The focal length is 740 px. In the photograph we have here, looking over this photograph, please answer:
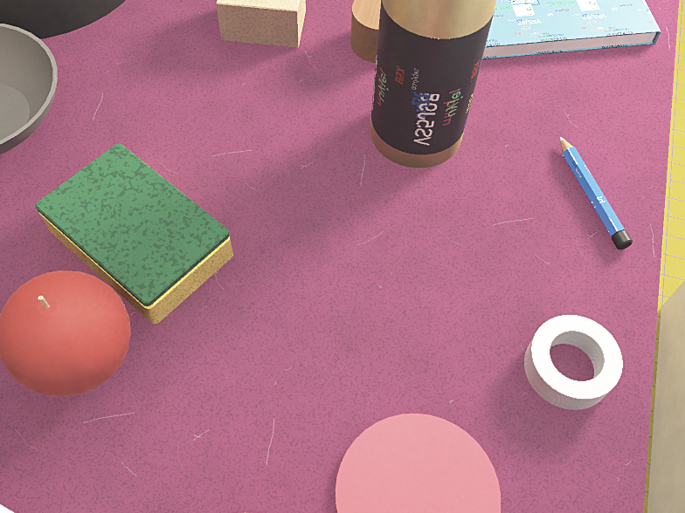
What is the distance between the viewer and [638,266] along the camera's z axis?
0.485 metres

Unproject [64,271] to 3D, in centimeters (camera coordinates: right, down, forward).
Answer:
(-15.4, 0.8, 41.1)

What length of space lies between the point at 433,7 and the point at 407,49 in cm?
3.6

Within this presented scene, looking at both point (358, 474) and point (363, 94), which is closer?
point (358, 474)

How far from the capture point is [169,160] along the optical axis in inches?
20.45

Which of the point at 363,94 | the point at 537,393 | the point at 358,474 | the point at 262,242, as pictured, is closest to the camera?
the point at 358,474

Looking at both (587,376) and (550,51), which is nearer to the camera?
(587,376)

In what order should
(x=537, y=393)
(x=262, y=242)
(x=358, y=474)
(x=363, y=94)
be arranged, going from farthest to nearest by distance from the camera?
1. (x=363, y=94)
2. (x=262, y=242)
3. (x=537, y=393)
4. (x=358, y=474)

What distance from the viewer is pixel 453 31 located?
0.416 m

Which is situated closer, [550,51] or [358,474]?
[358,474]

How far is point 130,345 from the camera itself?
0.447 meters

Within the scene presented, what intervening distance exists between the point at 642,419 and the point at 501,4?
34.1 centimetres

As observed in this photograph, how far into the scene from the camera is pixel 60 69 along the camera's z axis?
0.562m

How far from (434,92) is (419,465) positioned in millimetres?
223

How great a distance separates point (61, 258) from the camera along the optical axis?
1.565 feet

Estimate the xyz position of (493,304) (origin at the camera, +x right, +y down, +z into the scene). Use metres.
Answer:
(0.095, 0.031, 0.467)

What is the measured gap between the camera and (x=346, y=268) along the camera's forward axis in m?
0.478

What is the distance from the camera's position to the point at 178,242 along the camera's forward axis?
1.474 ft

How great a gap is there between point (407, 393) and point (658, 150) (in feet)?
0.878

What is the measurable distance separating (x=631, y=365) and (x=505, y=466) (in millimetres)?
104

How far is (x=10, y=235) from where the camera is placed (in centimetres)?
48.5

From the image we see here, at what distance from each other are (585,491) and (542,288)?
128mm

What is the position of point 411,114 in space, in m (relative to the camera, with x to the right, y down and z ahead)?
(0.044, -0.092, 0.477)
